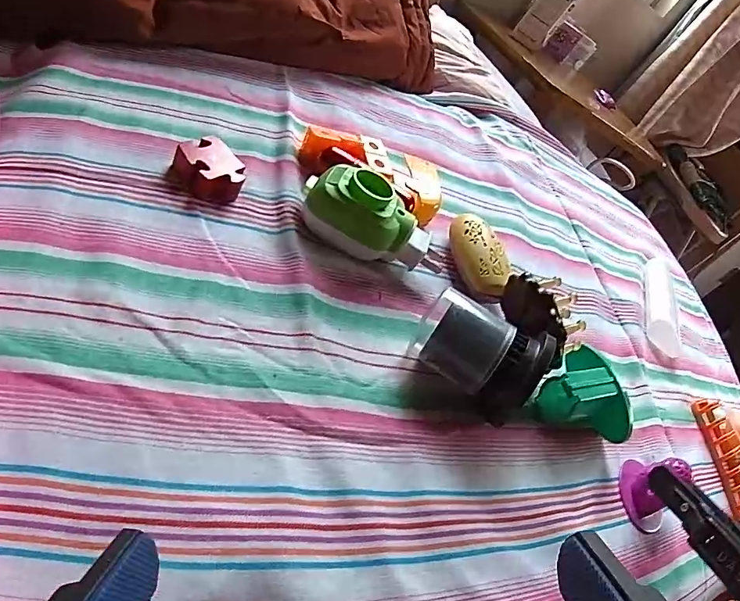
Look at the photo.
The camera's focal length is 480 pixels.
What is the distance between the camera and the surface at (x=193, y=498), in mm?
157 millimetres
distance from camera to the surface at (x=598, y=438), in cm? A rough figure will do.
30 centimetres
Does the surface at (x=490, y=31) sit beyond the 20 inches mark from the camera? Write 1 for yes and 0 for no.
1
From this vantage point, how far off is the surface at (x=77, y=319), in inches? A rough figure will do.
7 inches
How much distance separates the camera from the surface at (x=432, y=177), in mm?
354 millimetres
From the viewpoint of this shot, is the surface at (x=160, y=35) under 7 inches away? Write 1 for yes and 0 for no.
0
